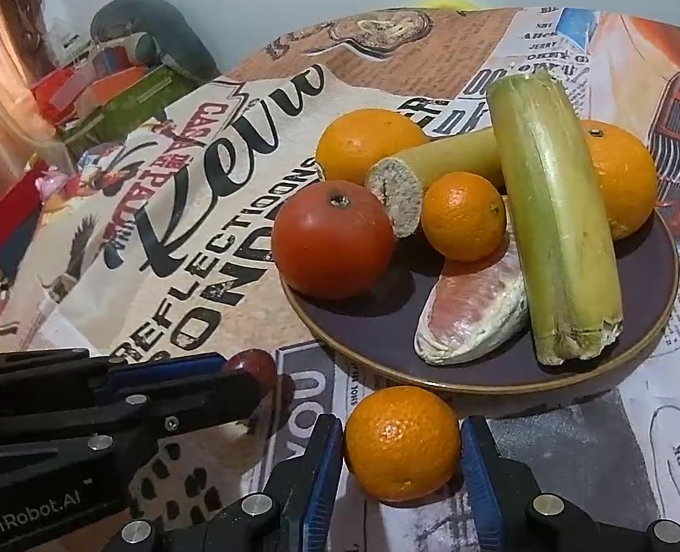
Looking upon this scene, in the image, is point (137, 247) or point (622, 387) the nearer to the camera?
point (622, 387)

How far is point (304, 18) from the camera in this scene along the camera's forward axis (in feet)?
3.916

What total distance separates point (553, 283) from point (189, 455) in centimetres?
15.7

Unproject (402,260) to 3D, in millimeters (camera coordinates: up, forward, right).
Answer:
(8, 192, 30)

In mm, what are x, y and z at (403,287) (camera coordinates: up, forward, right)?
(-5, 181, 28)

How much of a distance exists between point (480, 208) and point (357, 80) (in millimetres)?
313

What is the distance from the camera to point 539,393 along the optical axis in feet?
0.427

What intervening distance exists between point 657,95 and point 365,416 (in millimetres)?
339

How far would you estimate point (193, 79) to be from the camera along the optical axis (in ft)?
4.640

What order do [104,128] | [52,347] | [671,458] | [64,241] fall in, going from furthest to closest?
1. [104,128]
2. [64,241]
3. [52,347]
4. [671,458]

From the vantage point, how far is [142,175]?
356 mm

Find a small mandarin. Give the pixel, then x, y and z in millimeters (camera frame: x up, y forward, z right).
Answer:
(401, 442), at (-46, 105, 16)

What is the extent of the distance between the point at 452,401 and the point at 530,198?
78 millimetres

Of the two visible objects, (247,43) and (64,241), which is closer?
(64,241)

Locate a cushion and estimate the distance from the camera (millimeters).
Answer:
(147, 36), 1213 millimeters

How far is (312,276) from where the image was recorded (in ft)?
0.508

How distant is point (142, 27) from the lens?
3.911 ft

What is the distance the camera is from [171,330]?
0.720 feet

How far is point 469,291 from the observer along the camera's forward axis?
0.474 feet
